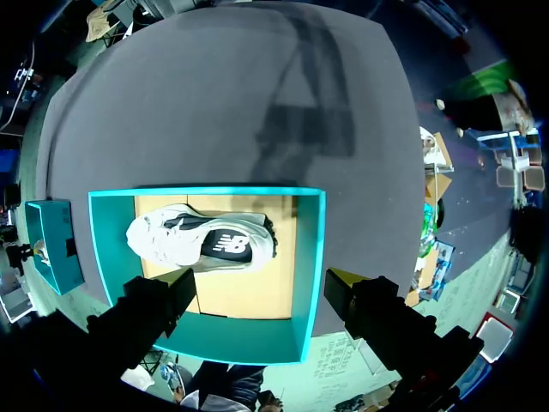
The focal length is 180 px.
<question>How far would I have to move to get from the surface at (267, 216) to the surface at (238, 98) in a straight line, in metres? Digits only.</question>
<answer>0.246</answer>
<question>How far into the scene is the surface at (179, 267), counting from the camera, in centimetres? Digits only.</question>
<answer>23.2</answer>
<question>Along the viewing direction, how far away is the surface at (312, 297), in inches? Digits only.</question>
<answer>8.6</answer>
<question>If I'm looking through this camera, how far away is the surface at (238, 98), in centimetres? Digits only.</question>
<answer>32.1</answer>
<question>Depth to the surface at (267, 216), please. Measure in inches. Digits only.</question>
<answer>13.3</answer>
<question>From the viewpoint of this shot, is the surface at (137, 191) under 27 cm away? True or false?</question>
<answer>true</answer>
